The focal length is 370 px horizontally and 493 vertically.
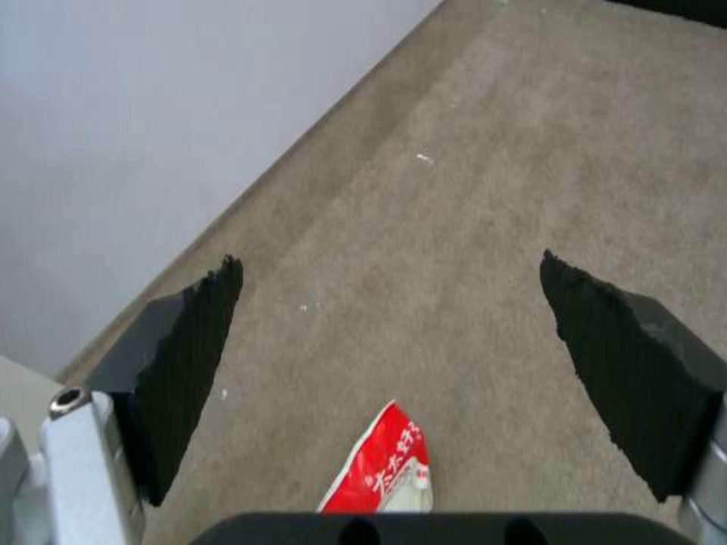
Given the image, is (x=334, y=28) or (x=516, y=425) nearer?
(x=516, y=425)

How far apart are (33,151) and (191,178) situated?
0.637ft

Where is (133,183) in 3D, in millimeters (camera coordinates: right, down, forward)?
(-329, -92, 522)

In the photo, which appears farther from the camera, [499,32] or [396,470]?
[499,32]

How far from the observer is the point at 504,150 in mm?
703

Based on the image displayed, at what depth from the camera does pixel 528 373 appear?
1.575ft

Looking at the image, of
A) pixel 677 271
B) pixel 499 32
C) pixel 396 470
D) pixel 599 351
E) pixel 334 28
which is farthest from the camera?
pixel 499 32

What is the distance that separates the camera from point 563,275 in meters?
0.115

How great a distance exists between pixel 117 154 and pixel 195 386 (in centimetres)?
51.0

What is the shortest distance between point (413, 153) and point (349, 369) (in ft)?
1.204

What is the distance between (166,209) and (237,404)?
26.0cm

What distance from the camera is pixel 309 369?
51.4 cm

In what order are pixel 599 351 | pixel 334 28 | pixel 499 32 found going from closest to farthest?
pixel 599 351
pixel 334 28
pixel 499 32

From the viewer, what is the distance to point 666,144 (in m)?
0.674

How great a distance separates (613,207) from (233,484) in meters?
0.655

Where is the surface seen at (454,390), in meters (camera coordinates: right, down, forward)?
(0.117, 0.118, 0.477)

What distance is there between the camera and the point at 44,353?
50.4 cm

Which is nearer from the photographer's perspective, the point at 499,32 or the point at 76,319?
the point at 76,319

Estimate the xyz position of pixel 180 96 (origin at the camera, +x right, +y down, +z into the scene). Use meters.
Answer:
(-0.265, -0.187, 0.529)

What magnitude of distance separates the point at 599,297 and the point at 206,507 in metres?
0.468

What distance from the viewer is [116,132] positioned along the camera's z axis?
48.0 centimetres

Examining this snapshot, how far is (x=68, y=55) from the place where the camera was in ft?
1.359

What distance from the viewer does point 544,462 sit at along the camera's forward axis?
1.394 ft
